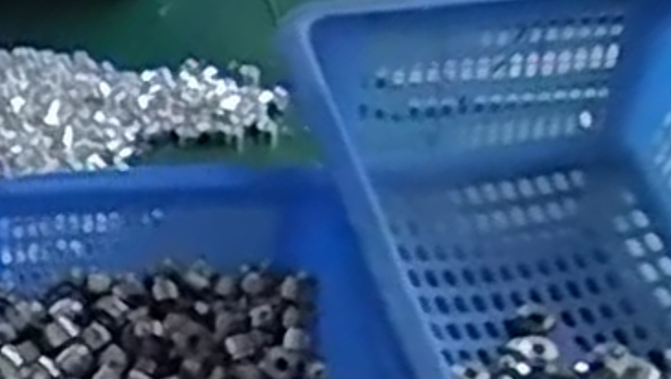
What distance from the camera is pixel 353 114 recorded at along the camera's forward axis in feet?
2.612

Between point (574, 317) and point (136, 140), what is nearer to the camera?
point (574, 317)

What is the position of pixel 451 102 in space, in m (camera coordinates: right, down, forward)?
(0.072, -0.054, 0.842)

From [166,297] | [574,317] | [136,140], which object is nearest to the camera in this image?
[166,297]

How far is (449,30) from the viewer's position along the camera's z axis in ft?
2.532

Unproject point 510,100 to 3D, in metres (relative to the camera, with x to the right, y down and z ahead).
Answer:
(0.110, -0.056, 0.850)

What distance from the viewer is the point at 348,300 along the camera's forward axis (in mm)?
646

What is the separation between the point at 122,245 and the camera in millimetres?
687

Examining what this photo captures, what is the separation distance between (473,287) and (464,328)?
0.035 m

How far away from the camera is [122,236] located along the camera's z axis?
0.685 meters

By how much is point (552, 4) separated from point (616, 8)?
36 millimetres

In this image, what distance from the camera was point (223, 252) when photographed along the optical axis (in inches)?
27.01

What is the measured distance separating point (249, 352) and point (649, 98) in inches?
11.94

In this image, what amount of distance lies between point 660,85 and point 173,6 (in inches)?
15.19

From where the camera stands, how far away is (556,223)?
79.1 centimetres

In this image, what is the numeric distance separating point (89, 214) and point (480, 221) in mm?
243

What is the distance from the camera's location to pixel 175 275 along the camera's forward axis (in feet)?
2.214

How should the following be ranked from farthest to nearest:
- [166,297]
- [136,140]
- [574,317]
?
[136,140], [574,317], [166,297]

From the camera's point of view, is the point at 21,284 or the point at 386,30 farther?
the point at 386,30

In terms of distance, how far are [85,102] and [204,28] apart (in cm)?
18.2

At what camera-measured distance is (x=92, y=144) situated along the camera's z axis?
2.729 feet

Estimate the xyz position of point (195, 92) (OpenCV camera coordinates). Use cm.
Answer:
(-9.4, -6.5, 89.2)

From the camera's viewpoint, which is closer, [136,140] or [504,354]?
[504,354]
